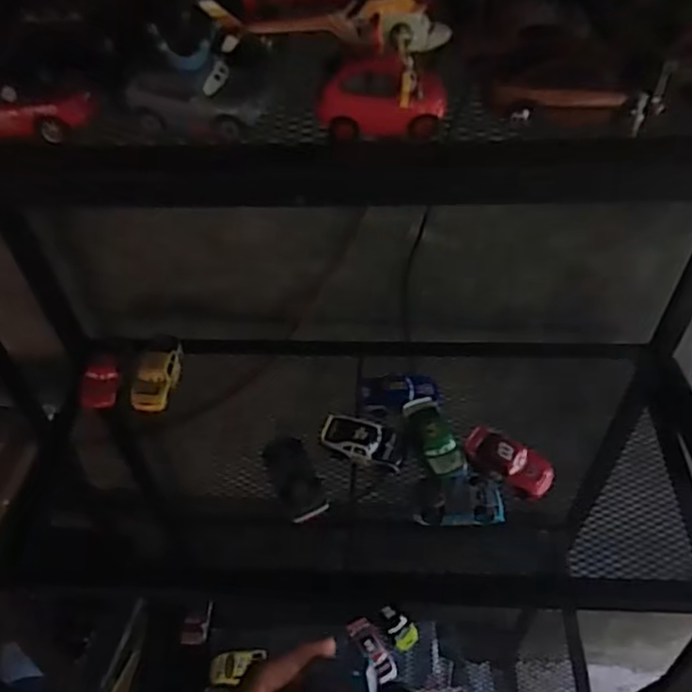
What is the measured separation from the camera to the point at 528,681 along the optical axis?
51.17 inches

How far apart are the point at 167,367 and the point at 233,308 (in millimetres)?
91

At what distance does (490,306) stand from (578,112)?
1.280 feet

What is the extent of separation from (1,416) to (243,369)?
0.26 meters

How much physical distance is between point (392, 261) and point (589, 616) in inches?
40.85

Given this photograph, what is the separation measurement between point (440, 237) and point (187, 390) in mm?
349

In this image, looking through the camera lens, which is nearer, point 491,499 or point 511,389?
point 491,499

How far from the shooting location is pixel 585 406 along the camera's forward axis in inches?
30.53

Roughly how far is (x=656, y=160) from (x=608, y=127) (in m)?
0.03

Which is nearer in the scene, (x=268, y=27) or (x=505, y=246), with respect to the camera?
(x=268, y=27)

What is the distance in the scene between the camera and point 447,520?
0.50 m

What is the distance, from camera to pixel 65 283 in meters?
0.64

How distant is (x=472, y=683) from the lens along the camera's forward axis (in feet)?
3.65

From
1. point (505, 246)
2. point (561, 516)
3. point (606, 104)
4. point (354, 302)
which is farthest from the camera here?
point (561, 516)

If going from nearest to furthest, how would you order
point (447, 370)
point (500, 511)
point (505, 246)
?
1. point (500, 511)
2. point (505, 246)
3. point (447, 370)

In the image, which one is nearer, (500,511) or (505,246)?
(500,511)

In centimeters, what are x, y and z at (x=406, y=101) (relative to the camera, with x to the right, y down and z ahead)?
(2.2, -9.1, 24.5)

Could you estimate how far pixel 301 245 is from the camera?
0.59 m

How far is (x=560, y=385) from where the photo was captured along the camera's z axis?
0.74 metres

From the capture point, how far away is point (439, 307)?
0.64m

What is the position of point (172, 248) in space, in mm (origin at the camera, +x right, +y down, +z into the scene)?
(-159, -89, 607)

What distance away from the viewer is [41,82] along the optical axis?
0.861ft

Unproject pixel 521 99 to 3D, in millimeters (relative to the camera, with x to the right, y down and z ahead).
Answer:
(67, -94, 252)
